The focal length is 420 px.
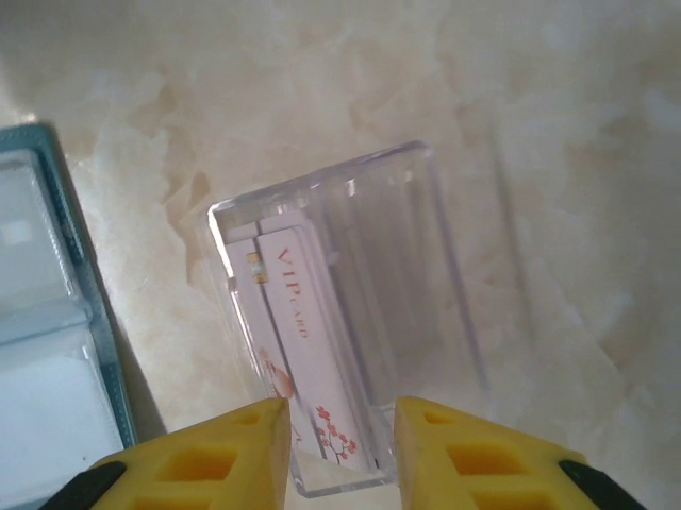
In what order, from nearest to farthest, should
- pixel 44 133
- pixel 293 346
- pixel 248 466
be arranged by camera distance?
pixel 248 466
pixel 293 346
pixel 44 133

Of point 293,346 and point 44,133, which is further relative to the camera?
point 44,133

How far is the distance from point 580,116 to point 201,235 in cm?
16.9

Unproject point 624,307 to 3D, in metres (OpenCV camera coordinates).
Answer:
(0.130, 0.022, 0.190)

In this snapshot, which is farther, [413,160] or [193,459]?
[413,160]

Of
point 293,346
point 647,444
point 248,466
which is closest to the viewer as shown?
point 248,466

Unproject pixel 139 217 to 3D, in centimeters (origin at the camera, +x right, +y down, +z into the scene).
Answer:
(-8.2, -1.7, 17.1)

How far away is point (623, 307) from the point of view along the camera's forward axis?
189 millimetres

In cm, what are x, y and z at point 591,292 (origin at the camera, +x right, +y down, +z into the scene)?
(11.3, 1.5, 18.8)

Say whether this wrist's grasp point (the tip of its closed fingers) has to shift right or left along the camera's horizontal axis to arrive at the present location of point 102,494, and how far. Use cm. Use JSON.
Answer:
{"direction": "left", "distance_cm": 3.3}

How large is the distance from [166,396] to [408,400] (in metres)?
0.132

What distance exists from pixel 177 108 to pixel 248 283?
79mm

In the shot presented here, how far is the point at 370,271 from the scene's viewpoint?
178 mm

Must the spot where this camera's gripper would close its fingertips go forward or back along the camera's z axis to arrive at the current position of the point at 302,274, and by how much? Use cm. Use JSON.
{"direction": "forward", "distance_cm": 3.8}

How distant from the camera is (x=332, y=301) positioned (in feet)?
0.411

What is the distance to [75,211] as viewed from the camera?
0.168 meters

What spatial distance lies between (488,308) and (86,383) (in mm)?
171

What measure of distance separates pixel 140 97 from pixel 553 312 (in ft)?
0.650

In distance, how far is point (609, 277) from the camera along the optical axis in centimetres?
18.7

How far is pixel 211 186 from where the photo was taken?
17.1cm

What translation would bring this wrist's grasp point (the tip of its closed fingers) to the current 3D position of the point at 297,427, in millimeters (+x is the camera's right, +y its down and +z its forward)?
(-17, 27, 60)

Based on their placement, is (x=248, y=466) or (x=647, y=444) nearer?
(x=248, y=466)

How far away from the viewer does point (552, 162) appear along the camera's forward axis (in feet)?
0.590

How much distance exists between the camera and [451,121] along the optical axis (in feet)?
0.574

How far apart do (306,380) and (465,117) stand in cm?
12.4

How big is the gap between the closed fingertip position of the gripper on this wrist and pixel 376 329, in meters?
0.089

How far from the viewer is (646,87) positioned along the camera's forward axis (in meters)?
0.179
